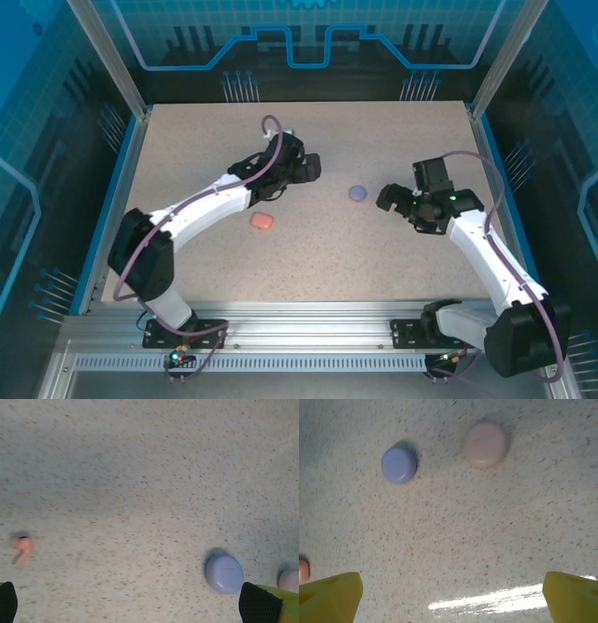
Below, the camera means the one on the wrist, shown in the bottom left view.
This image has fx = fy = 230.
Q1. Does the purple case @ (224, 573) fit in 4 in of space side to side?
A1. Yes

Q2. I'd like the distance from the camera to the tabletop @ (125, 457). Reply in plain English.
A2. It's roughly 12.6 in from the lens.

